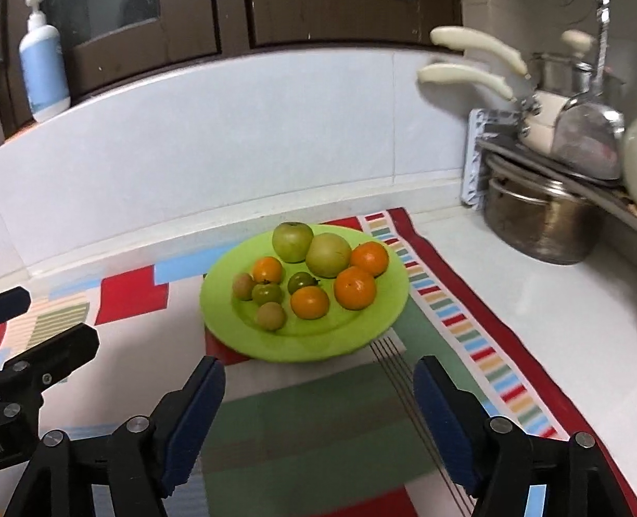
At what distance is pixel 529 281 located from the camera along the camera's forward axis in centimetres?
33.1

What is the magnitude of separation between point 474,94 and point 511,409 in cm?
44.6

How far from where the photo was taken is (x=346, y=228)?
1.408 feet

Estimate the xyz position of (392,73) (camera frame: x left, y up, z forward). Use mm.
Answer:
(-98, 250, 372)

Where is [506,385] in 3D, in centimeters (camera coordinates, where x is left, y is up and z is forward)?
(-16.0, -10.6, 22.3)

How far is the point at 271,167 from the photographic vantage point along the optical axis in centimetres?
40.1

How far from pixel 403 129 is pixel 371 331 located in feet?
0.988

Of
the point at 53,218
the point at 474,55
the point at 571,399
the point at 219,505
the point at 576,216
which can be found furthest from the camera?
the point at 474,55

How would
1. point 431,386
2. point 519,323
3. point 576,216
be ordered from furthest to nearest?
point 576,216
point 519,323
point 431,386

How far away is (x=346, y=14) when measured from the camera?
0.365 m

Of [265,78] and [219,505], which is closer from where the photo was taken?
[219,505]

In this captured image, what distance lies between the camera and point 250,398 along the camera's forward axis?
239mm

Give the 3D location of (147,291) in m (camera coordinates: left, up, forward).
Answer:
(0.216, -0.039, 0.363)

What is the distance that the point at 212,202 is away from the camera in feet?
1.314

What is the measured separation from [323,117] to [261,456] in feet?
1.234

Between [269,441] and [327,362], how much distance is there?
8.7cm

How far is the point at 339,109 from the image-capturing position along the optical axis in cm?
38.4

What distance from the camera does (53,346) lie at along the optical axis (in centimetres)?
9.8

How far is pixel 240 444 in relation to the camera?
204 millimetres

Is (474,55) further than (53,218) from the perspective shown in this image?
Yes

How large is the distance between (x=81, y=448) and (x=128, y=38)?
465 mm

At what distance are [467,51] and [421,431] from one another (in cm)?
56.9

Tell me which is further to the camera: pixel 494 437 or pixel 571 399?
pixel 571 399
